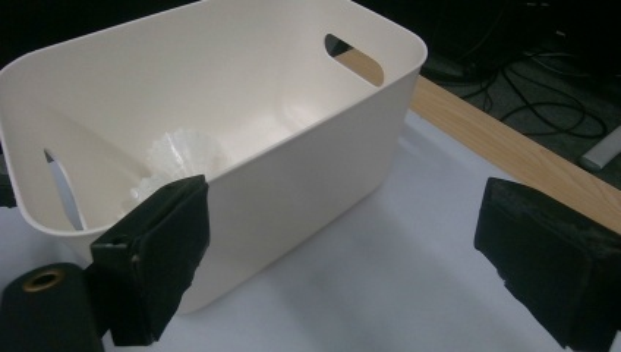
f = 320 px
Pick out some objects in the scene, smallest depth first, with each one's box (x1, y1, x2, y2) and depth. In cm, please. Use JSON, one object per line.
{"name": "clear plastic object", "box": [123, 129, 227, 211], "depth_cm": 33.4}
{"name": "white plastic bin", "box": [0, 0, 426, 312], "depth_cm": 38.3}
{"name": "black cable", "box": [499, 65, 608, 139], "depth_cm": 130.5}
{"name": "black cable", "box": [460, 72, 498, 113], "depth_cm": 151.1}
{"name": "black cable", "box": [420, 66, 480, 87], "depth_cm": 151.7}

